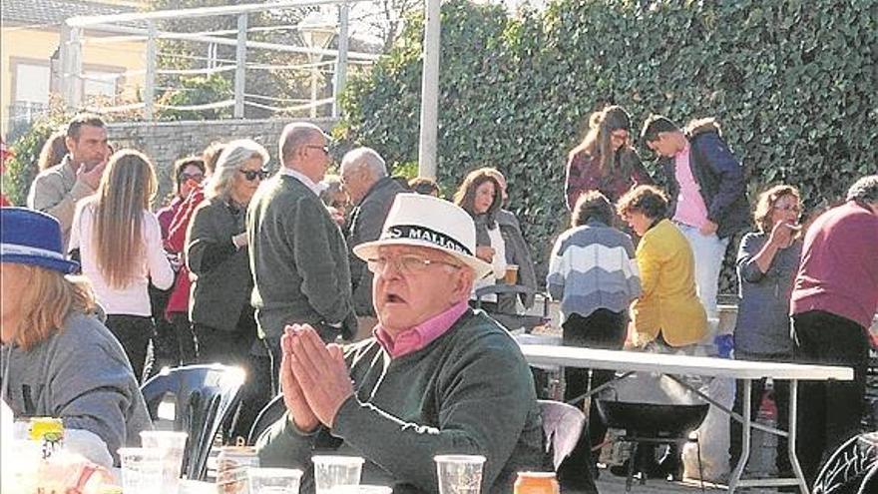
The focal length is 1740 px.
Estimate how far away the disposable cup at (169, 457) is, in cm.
353.5
